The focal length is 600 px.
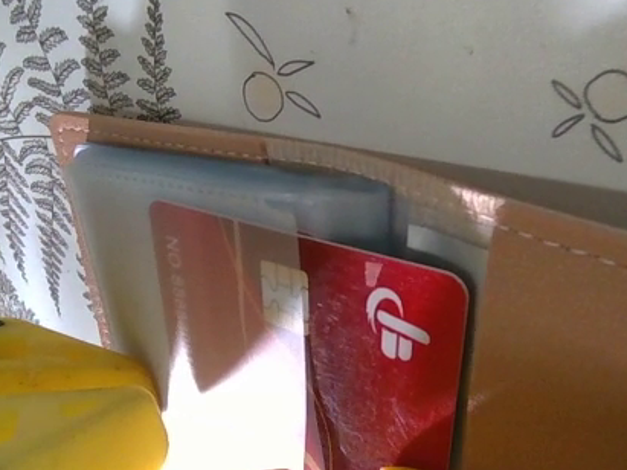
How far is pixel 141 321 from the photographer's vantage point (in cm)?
11.6

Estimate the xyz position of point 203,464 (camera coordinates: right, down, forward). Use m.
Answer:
(-0.023, 0.047, 0.120)

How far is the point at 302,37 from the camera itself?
0.287ft

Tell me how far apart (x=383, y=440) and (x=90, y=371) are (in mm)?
62

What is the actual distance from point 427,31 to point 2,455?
83 mm

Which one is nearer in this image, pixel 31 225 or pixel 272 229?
pixel 272 229

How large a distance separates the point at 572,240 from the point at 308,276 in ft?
0.117

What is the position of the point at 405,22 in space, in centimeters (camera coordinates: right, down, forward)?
(1.2, -2.7, 7.6)

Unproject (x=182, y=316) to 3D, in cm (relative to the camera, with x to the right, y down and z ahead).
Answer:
(-2.3, 1.5, 10.6)

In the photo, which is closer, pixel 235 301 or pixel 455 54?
pixel 455 54

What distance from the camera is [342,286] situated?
0.264ft

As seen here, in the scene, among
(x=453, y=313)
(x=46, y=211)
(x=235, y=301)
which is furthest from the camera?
(x=46, y=211)

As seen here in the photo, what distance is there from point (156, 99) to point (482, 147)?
0.065 meters

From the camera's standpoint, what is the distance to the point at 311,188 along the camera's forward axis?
0.083 metres

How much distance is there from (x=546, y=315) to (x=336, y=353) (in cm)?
3.1

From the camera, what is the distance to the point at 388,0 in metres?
0.077

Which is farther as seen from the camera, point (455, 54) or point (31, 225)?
point (31, 225)

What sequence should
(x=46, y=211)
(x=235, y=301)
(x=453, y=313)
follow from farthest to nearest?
(x=46, y=211) > (x=235, y=301) > (x=453, y=313)

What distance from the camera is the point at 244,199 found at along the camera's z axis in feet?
0.284

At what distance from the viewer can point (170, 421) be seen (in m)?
0.123

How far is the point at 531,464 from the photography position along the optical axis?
72 millimetres

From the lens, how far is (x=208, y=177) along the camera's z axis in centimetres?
9.2

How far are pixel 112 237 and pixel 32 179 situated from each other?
0.060 meters
